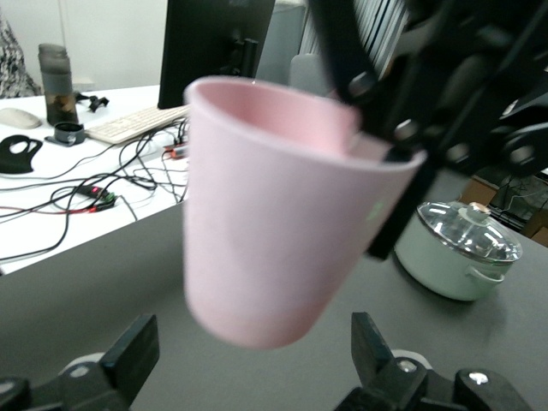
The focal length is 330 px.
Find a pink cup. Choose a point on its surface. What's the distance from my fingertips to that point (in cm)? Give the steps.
Where the fingertips would meet: pixel (255, 334), depth: about 16.4 cm
Pink cup: pixel (294, 192), depth: about 11.3 cm
Forward = object depth - fingertip depth = 11.3 - 16.4 = -5.1 cm
Right of the fingertips: about 1.6 cm
Down from the fingertips: about -6.8 cm
Total distance = sqrt(forward^2 + right^2 + down^2) = sqrt((-5.1)^2 + 1.6^2 + (-6.8)^2) = 8.6 cm
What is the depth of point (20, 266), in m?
0.566
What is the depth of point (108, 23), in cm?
207.4
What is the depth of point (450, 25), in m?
0.121
